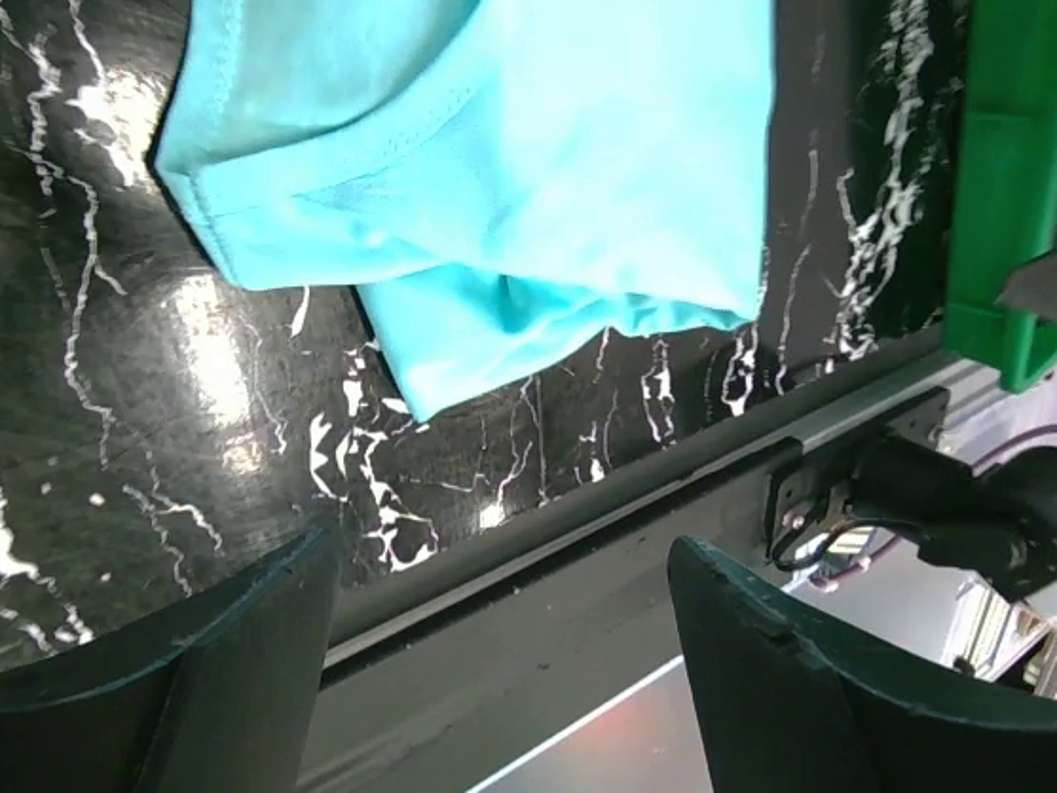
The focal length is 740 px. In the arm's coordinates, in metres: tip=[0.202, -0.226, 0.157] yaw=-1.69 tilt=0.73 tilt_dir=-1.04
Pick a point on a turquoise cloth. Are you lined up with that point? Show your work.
Turquoise cloth: at (530, 167)
Where the gripper would land if it went straight down: (263, 356)
Error right in the picture ≈ 0.074 m
Error up in the picture ≈ 0.062 m
Picture right, in the arm's axes = (cos(yaw), sin(yaw)) = (cos(-1.69), sin(-1.69)) = (-0.119, -0.993)
Picture up, in the arm's axes = (-sin(yaw), cos(yaw)) = (0.993, -0.119)
Move = error right × picture right + error up × picture up = 0.074 × (-0.119, -0.993) + 0.062 × (0.993, -0.119) = (0.053, -0.081) m
New position = tip + move = (0.202, -0.226) + (0.053, -0.081) = (0.255, -0.307) m
Length of the move = √(0.053² + (-0.081)²) = 0.097 m
Lined up (within 0.02 m)? 0.097 ≥ 0.02, so no
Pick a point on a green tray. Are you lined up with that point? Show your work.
Green tray: at (1027, 31)
Where the gripper would land if it went straight down: (263, 356)
Error right in the picture ≈ 0.399 m
Error up in the picture ≈ 0.118 m
Picture right, in the arm's axes = (cos(yaw), sin(yaw)) = (cos(-1.69), sin(-1.69)) = (-0.119, -0.993)
Picture up, in the arm's axes = (-sin(yaw), cos(yaw)) = (0.993, -0.119)
Move = error right × picture right + error up × picture up = 0.399 × (-0.119, -0.993) + 0.118 × (0.993, -0.119) = (0.070, -0.410) m
New position = tip + move = (0.202, -0.226) + (0.070, -0.410) = (0.272, -0.636) m
Length of the move = √(0.070² + (-0.410)²) = 0.416 m
Lined up (within 0.02 m)? 0.416 ≥ 0.02, so no
